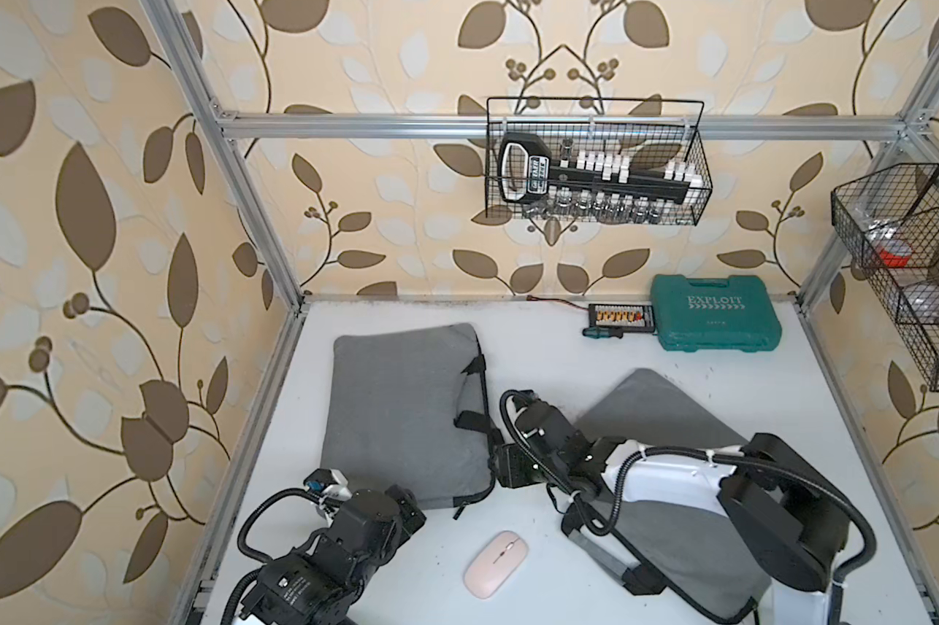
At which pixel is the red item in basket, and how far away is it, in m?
(893, 252), 0.824 m
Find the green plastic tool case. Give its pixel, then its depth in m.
(737, 313), 1.143 m
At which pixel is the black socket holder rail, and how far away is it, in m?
(526, 173), 0.868 m
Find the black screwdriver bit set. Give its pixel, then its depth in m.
(605, 320), 1.173 m
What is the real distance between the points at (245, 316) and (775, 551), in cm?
101.1
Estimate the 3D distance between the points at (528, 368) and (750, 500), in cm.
63.3
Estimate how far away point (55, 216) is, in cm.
64.2
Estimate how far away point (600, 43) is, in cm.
85.2
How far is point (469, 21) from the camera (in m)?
0.828
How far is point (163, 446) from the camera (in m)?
0.843
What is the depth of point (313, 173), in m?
1.027
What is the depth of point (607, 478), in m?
0.664
